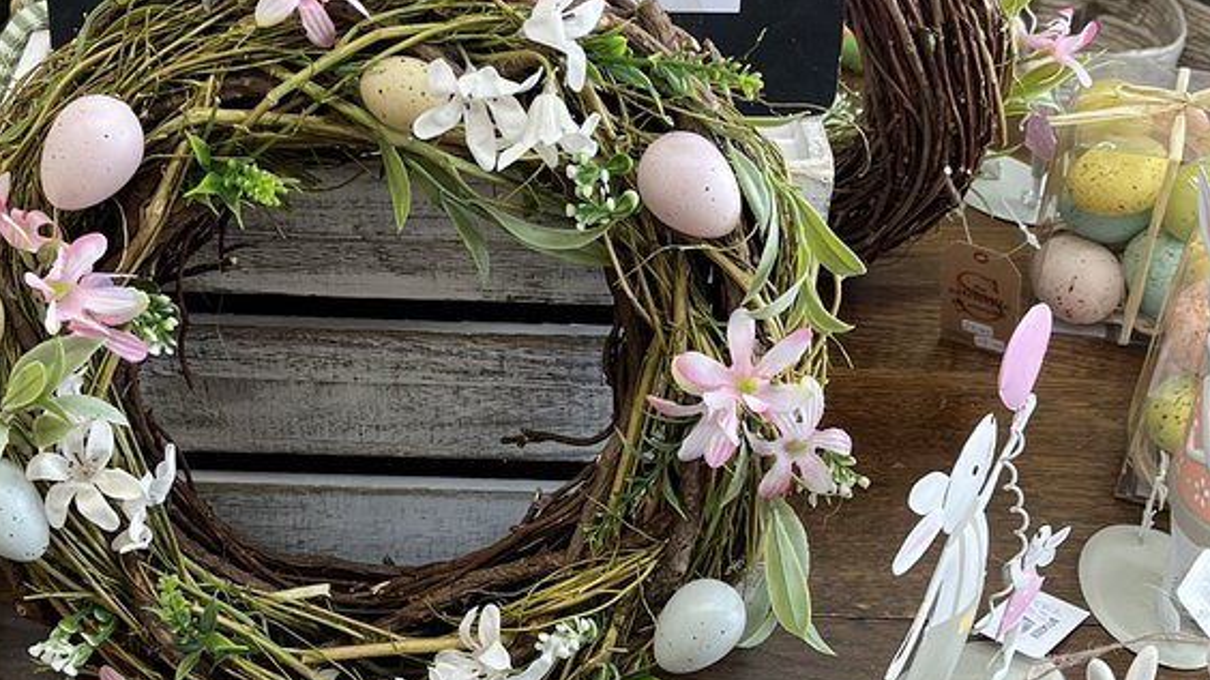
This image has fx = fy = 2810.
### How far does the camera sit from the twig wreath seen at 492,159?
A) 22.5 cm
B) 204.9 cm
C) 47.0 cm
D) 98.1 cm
D

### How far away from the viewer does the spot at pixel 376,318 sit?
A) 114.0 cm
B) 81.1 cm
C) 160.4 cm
A

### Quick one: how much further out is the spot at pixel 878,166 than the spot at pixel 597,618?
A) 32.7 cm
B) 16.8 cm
B

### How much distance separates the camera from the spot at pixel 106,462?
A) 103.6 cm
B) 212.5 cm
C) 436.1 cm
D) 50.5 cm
A

